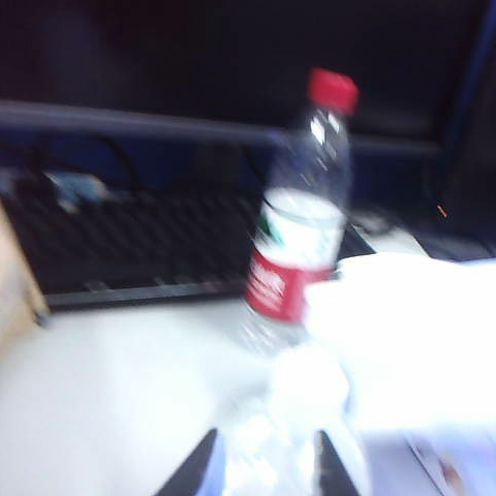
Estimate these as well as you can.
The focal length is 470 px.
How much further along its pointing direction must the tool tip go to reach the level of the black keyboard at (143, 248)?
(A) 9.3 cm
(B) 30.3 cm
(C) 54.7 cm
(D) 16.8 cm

(B)

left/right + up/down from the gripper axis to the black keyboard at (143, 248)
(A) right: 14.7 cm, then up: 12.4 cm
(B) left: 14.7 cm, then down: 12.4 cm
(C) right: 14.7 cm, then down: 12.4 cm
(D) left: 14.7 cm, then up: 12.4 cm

(B)

